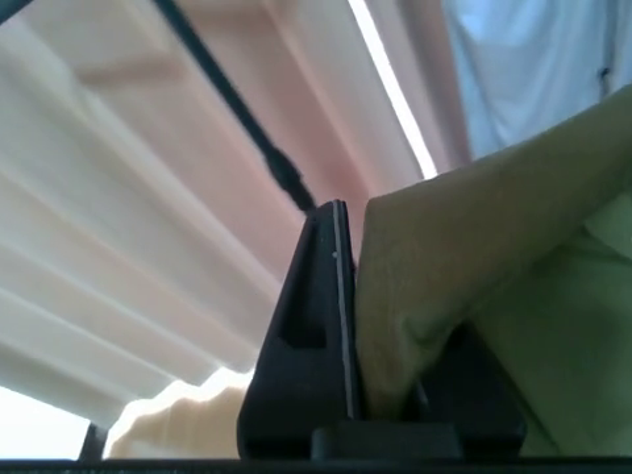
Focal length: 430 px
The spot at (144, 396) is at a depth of 149 centimetres.
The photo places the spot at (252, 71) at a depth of 58 centimetres.
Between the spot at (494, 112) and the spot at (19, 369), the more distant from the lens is the spot at (19, 369).
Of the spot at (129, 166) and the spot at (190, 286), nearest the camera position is the spot at (129, 166).
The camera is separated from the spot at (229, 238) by 83 centimetres.
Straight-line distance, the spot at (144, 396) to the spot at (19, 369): 39 centimetres.
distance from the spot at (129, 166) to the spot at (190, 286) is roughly 34 centimetres
